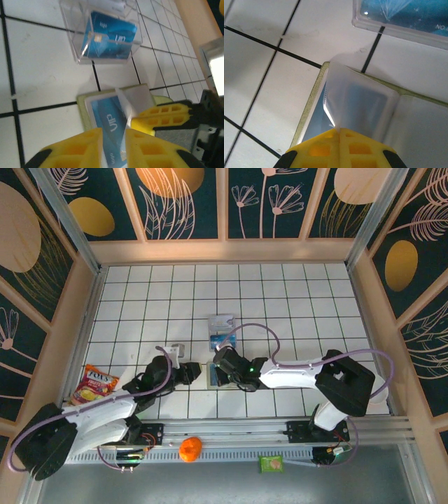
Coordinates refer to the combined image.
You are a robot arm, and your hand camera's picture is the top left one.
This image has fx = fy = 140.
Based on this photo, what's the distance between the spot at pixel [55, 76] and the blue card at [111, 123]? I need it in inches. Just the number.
3.5
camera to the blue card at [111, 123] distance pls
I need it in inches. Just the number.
6.9
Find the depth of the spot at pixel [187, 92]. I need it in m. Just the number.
0.412
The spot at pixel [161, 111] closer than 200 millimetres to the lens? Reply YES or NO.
YES.
